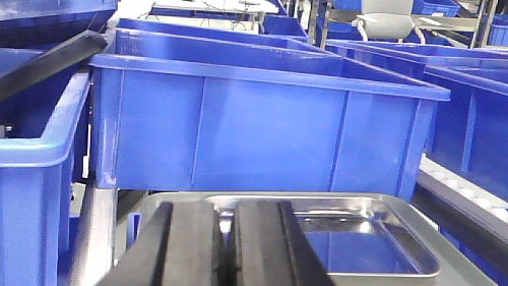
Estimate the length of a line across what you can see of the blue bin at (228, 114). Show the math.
Physical size ≈ 45.4 cm
Edge pixels: (94, 107), (428, 126)
Size in pixels = √((428 − 94)² + (126 − 107)²) = 335 px
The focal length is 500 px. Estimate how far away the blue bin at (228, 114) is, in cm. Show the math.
Distance from the camera = focal length × physical size ÷ size in pixels = 500 × 45.4 ÷ 335 = 67.8 cm
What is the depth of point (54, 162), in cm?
35.1
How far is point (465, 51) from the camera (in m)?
1.145
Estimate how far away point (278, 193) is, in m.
0.672
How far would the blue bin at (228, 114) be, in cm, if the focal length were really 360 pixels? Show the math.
Distance from the camera = focal length × physical size ÷ size in pixels = 360 × 45.4 ÷ 335 = 48.8 cm
